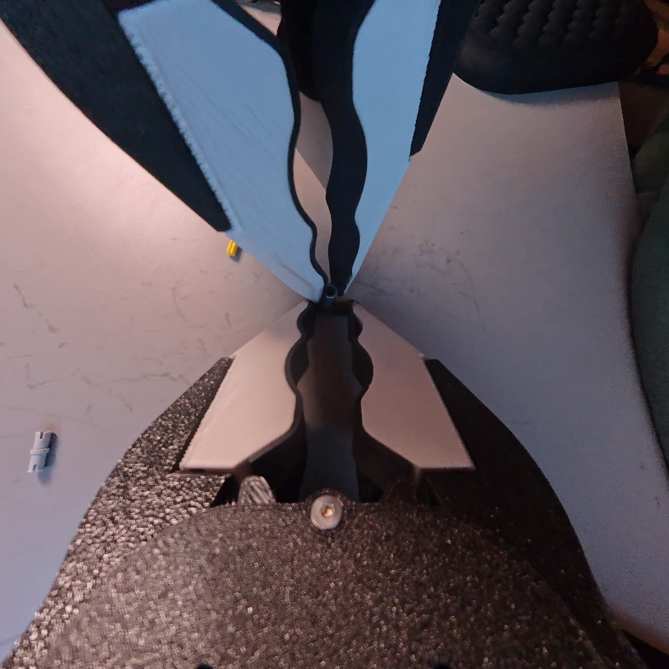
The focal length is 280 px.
Input: the camera and the surface at (x=136, y=21) more than 1.8 cm apart?
Output: yes
Input: please estimate depth for the surface at (x=12, y=478)
Output: 12 cm
Input: Would you say the surface at (x=370, y=100) is behind the surface at (x=650, y=448), depth-wise, from the camera's view?
Output: no
Input: what is distance of the surface at (x=541, y=404) to the camera
Output: 16 cm
Input: If I'm looking through this camera, how far away is the surface at (x=647, y=347)?
Output: 16 cm
Input: How much distance separates the camera from the surface at (x=18, y=98)?
Output: 16 cm
Input: I want to know how far the surface at (x=18, y=98) is from the surface at (x=647, y=347).
Output: 39 cm
